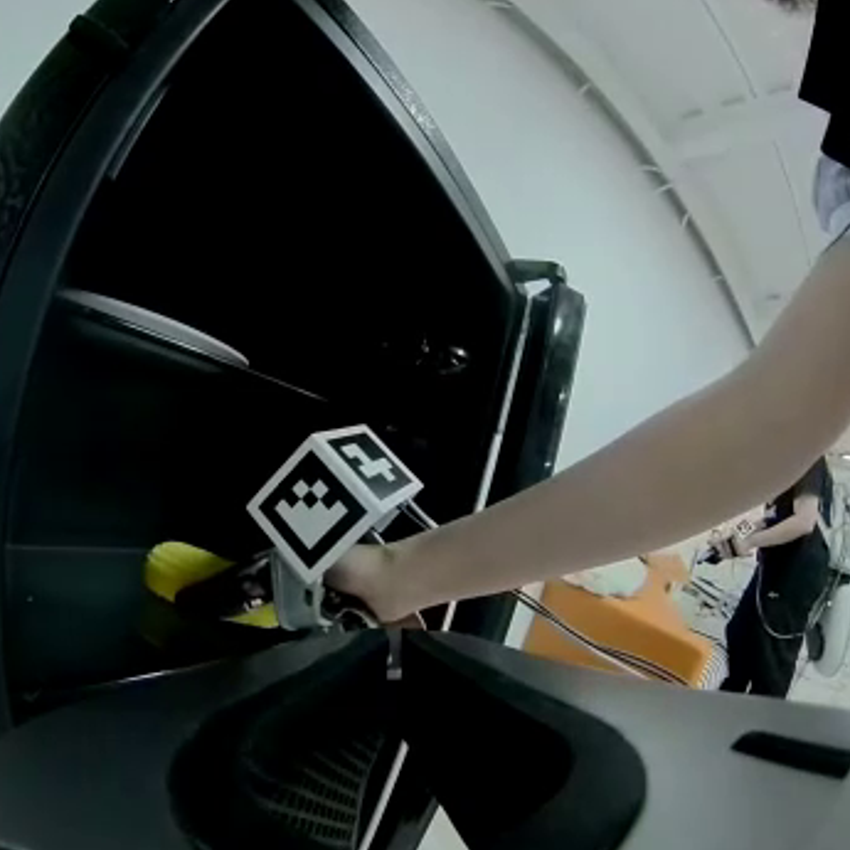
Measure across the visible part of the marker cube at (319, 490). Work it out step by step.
Real span ≈ 6.3 cm
Endpoints: (288, 459), (363, 534)
Apparent span = √((363 - 288)² + (534 - 459)²) = 106 px
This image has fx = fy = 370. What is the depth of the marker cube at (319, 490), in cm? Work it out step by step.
Depth = focal length × real span / apparent span = 370 × 6.3 / 106 = 22.0 cm
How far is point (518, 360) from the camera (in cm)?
34.8
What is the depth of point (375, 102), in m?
0.15
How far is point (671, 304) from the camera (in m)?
1.79
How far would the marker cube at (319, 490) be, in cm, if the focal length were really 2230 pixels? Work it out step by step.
Depth = focal length × real span / apparent span = 2230 × 6.3 / 106 = 132.5 cm
